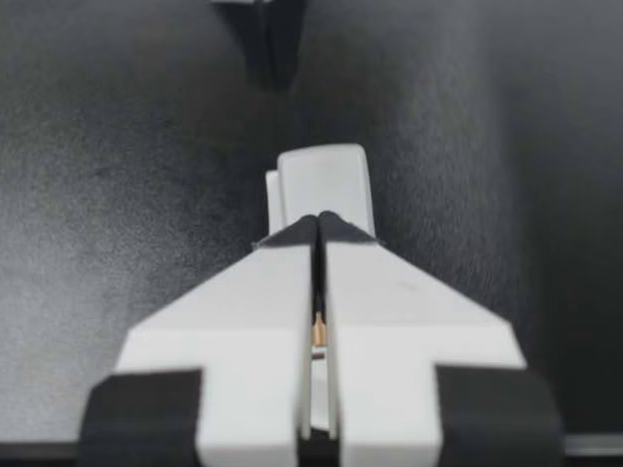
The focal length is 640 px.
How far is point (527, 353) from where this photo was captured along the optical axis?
303 mm

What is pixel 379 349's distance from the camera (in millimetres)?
65

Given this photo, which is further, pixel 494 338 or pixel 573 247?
pixel 573 247

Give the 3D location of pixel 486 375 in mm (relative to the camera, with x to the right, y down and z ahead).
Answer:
(17, 14, 62)

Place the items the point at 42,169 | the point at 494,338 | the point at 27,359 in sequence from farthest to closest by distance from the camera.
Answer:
the point at 42,169, the point at 27,359, the point at 494,338

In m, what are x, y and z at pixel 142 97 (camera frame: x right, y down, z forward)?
(-0.102, -0.082, 0.382)

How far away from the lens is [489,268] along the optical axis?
322 mm

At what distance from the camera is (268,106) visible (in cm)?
37.4

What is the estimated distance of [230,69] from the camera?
0.388 m

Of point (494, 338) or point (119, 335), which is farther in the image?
point (119, 335)

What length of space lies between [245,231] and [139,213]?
0.060 metres

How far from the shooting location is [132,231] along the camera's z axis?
34.3 cm

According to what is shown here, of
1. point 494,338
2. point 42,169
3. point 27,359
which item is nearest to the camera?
point 494,338

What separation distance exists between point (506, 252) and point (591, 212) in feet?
0.169

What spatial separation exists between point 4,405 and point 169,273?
0.101m

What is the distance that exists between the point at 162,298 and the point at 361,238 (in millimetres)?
241

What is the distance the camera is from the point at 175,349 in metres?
0.066

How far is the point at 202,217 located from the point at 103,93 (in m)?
0.109

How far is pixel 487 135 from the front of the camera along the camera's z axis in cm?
35.6

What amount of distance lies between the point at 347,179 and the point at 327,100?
0.246ft

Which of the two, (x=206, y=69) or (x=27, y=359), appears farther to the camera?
(x=206, y=69)

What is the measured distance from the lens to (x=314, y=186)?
0.318 metres

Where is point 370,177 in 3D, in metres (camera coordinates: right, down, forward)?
(0.032, -0.031, 0.349)
